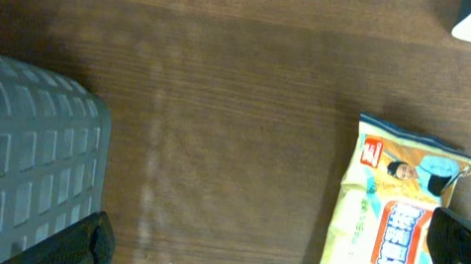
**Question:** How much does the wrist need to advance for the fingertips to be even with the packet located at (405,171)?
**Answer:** 183 mm

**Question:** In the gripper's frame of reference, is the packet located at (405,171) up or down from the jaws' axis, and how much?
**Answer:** down by 113 mm

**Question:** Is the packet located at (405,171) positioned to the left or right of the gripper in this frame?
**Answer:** right

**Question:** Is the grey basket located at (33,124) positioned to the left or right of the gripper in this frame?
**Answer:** left

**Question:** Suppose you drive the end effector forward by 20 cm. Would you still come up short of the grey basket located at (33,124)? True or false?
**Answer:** false

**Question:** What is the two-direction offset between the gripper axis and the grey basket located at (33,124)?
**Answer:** left by 157 mm; down by 25 mm

